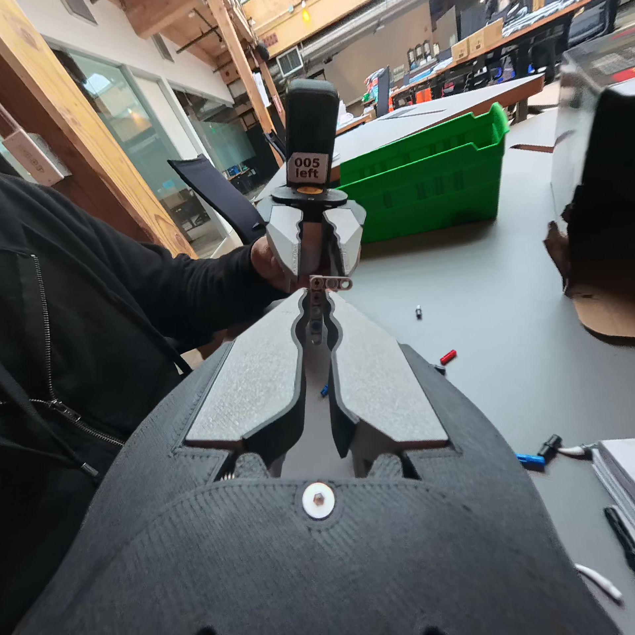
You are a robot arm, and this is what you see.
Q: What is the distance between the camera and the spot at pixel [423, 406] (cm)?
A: 7.3
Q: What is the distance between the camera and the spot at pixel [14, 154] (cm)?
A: 66.7
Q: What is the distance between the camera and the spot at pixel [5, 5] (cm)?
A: 64.5
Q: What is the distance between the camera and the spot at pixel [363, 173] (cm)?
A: 55.9
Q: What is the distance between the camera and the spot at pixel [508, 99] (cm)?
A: 63.3
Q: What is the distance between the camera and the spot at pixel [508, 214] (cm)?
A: 35.6
